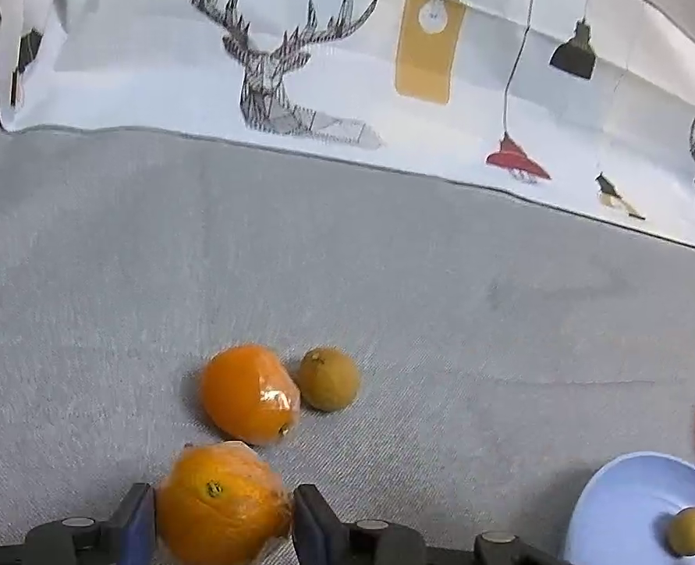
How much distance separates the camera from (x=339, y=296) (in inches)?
12.57

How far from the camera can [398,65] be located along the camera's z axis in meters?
0.54

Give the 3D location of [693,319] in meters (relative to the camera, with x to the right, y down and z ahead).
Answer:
(0.326, 0.022, 0.471)

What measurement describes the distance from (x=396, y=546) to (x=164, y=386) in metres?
0.16

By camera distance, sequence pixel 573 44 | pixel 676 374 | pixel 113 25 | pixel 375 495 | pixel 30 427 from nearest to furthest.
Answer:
pixel 30 427, pixel 375 495, pixel 676 374, pixel 113 25, pixel 573 44

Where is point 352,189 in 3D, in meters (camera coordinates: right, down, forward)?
(0.005, -0.067, 0.418)

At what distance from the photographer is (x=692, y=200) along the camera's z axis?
0.69 metres

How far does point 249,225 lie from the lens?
339 millimetres

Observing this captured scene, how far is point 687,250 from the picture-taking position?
23.35 inches

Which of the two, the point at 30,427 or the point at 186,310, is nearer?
the point at 30,427

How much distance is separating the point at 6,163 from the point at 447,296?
0.28m

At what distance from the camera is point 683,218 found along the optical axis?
0.66m

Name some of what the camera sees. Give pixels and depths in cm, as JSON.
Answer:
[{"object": "small yellow-brown fruit", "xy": [327, 378], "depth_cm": 24.3}, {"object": "pale blue plate", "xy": [610, 498], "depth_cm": 25.3}, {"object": "small yellow fruit", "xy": [689, 530], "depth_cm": 24.7}]

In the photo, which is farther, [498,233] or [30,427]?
[498,233]

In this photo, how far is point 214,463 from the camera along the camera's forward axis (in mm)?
139

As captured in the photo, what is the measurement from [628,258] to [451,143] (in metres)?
0.20

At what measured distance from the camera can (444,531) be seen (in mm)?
226

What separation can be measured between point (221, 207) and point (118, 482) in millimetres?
195
